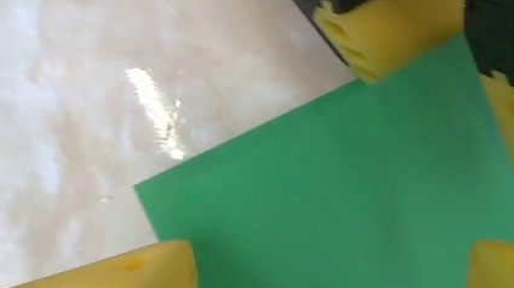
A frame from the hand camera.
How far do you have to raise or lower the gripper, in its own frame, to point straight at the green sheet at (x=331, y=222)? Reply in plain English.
For the arm to point straight at the green sheet at (x=331, y=222), its up/down shift in the gripper frame is 27 mm down.

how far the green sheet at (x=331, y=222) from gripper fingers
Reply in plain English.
The green sheet at (x=331, y=222) sits 50 mm from the gripper's fingertips.

